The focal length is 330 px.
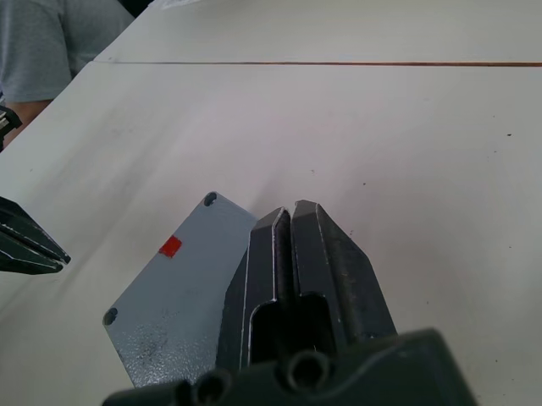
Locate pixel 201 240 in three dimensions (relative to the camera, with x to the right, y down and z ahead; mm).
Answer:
(-26, 15, 124)

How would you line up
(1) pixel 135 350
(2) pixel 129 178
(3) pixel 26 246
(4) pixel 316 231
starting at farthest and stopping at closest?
1. (2) pixel 129 178
2. (3) pixel 26 246
3. (1) pixel 135 350
4. (4) pixel 316 231

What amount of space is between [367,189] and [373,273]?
0.392 feet

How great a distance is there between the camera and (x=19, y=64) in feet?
2.167

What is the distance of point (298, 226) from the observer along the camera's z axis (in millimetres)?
77

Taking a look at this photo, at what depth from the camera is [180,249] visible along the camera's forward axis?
124 mm

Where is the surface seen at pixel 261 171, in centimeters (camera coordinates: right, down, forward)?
(-0.6, -1.9, 21.1)

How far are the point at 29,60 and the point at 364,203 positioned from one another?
78.4cm

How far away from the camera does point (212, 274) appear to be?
0.369ft

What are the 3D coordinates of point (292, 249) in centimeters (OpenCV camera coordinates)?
(0.5, 1.1, 7.4)

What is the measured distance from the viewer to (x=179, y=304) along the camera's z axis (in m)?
0.108

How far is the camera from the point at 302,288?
2.50 inches

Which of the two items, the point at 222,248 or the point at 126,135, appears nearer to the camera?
the point at 222,248

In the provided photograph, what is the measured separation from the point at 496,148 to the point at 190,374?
0.184 metres

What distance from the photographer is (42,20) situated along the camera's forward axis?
675mm

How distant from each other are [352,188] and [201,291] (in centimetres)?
10.7

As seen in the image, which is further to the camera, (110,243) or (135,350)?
(110,243)

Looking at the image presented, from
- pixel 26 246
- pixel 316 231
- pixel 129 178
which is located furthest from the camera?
pixel 129 178

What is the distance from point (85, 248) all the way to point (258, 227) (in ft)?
0.598

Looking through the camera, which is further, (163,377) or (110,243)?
(110,243)

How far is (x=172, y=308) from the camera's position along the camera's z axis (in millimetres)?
108

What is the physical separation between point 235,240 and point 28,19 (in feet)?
2.663

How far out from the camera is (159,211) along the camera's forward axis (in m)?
0.225
